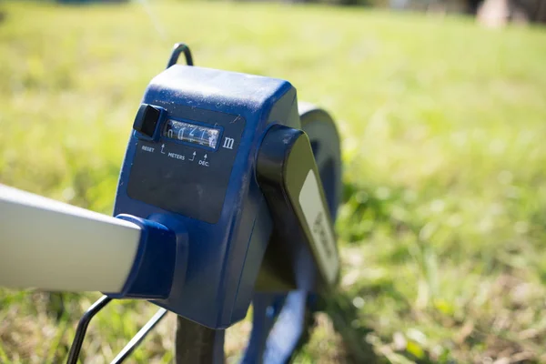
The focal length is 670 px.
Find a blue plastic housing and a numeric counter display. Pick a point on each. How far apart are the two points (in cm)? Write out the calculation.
Blue plastic housing: pixel (243, 203), depth: about 35.0 cm
Numeric counter display: pixel (192, 133), depth: about 36.4 cm
Difference across the image: about 4.7 cm
Depth difference = 36.4 - 35.0 = 1.4 cm
Distance = sqrt(difference across the image^2 + depth difference^2) = sqrt(4.7^2 + 1.4^2) = 4.9 cm
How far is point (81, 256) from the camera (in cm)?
31.0
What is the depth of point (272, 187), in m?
0.356
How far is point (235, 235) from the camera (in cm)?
35.0
